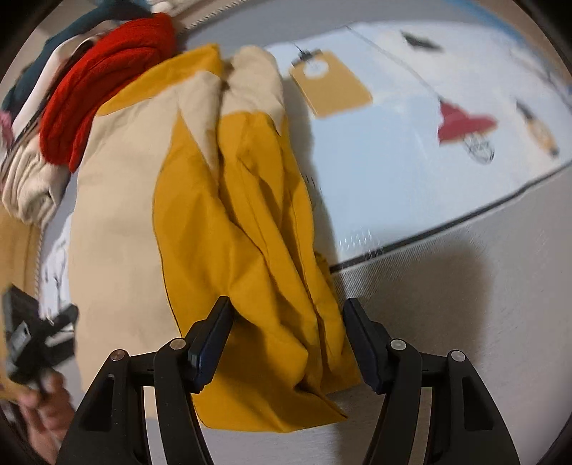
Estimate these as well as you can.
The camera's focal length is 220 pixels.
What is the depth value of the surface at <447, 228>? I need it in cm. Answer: I'd say 11.8 centimetres.
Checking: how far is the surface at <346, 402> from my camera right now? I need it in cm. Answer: Maybe 11.3 centimetres.
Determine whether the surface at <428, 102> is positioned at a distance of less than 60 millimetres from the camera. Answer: no
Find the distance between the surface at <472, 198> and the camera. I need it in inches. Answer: Around 4.5 inches.
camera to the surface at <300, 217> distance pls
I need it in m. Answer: Close to 0.120 metres.
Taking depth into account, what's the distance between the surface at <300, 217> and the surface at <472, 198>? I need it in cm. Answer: 12.7 centimetres
